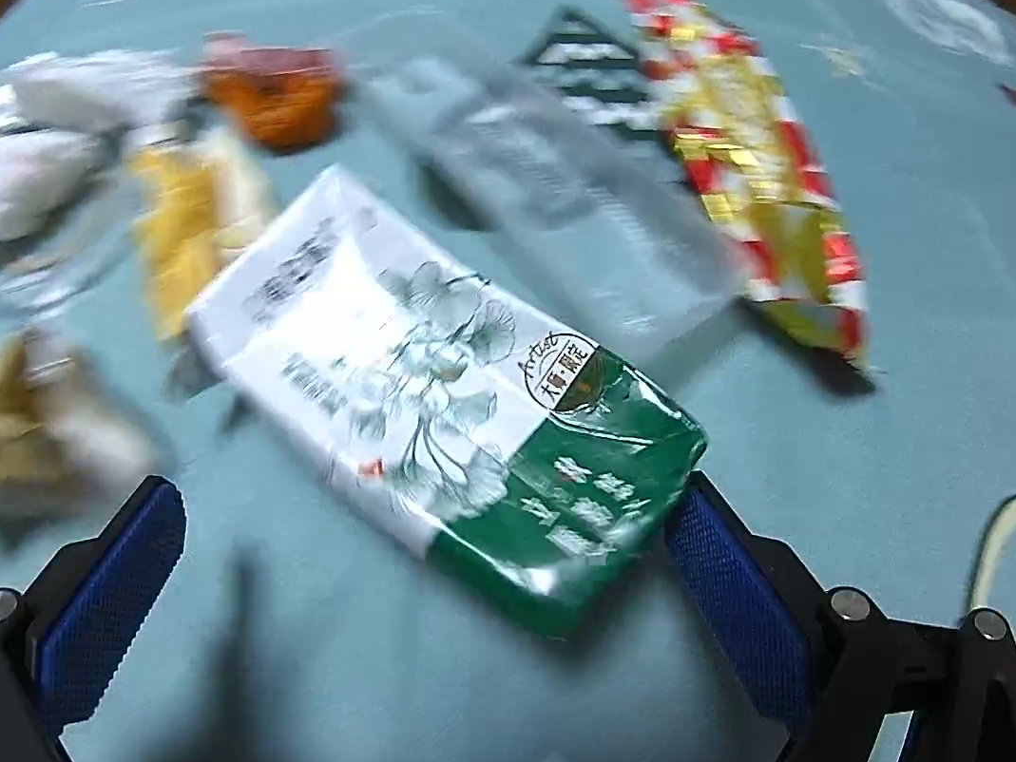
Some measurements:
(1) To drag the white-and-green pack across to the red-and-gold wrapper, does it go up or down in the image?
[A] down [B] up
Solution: [B]
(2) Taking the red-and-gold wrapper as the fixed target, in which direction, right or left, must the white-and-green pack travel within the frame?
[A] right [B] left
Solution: [A]
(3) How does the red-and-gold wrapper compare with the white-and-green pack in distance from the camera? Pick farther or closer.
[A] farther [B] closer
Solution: [A]
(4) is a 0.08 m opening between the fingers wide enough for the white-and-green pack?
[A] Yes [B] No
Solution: [A]
